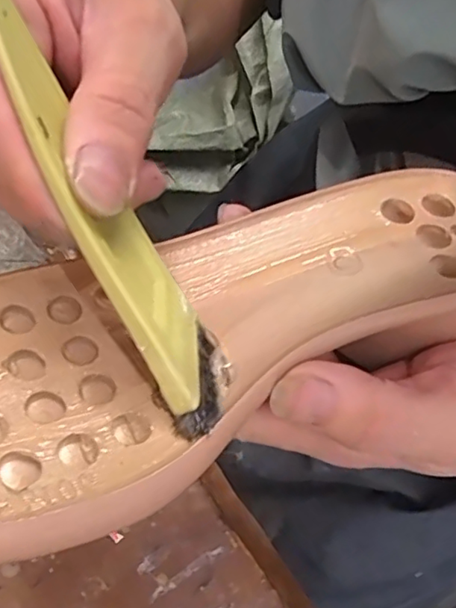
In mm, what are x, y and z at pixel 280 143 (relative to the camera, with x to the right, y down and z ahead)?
(44, -141, 548)

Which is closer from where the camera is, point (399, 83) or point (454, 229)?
point (454, 229)

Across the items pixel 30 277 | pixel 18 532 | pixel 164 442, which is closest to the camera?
pixel 18 532

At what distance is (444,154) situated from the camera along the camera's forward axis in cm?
30.7

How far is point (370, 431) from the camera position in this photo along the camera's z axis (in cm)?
17.0

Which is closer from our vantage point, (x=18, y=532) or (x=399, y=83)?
(x=18, y=532)

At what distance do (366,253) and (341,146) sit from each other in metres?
0.18

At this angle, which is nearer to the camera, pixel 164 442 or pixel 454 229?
pixel 164 442

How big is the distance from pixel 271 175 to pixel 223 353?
1.277ft

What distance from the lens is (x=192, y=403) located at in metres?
0.16

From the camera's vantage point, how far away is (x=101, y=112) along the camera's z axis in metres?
0.15

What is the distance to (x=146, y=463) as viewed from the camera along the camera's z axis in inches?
6.15

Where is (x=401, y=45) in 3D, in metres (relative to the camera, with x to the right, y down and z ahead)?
(0.072, -0.109, 0.272)

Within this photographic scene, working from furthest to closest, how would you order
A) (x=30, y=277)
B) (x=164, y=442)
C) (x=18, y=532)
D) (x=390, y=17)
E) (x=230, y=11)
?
(x=230, y=11), (x=390, y=17), (x=30, y=277), (x=164, y=442), (x=18, y=532)

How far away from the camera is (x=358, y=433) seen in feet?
0.56

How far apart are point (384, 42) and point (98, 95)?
169 mm

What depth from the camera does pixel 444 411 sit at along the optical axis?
0.576ft

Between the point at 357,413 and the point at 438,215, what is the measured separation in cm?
9.5

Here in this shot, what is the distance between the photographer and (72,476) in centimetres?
14.9

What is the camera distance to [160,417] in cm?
16.8

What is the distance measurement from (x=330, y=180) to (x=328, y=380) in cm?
22.1

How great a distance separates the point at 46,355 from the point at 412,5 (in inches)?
8.24

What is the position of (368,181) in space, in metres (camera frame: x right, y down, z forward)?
(0.050, -0.044, 0.227)
